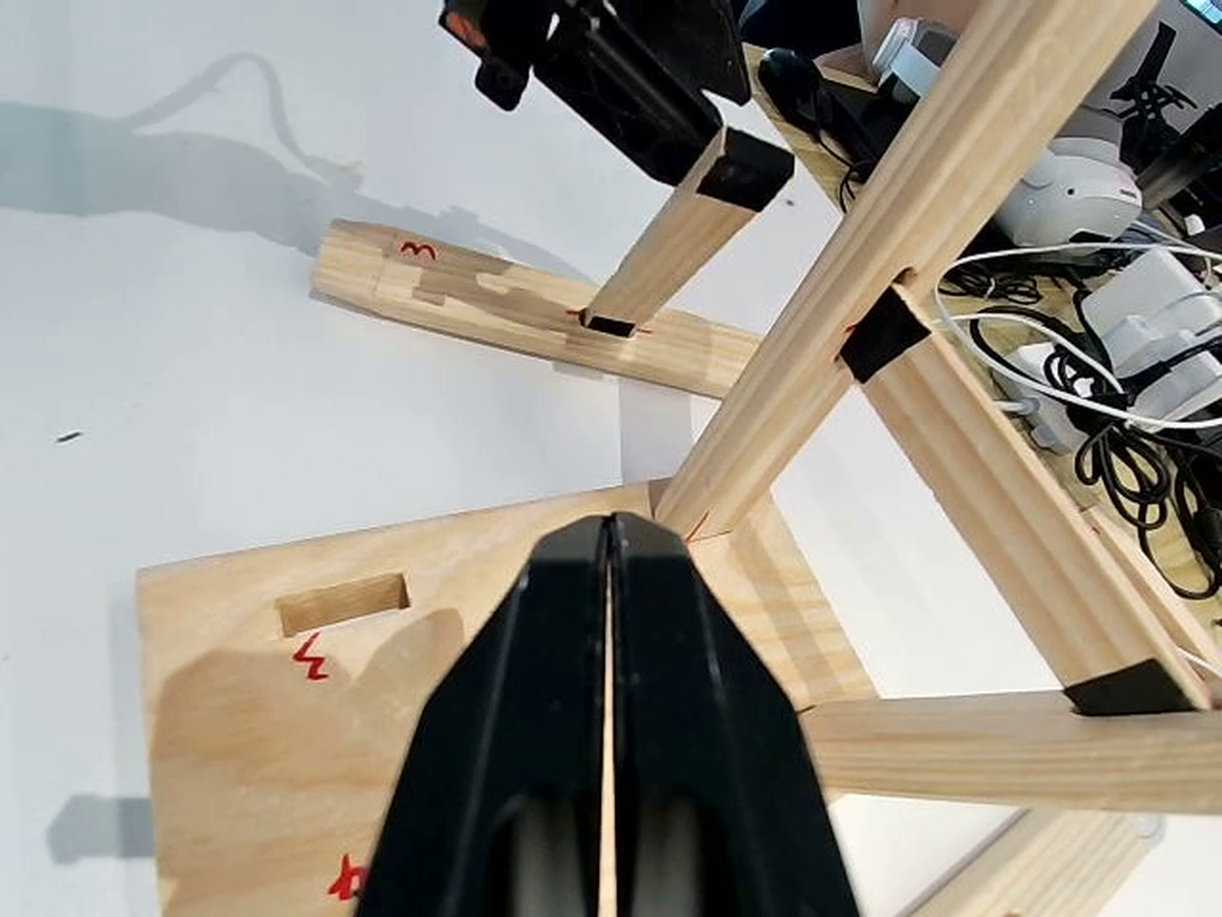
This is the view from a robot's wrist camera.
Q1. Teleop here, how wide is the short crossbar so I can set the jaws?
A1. Best guess: 0.03 metres.

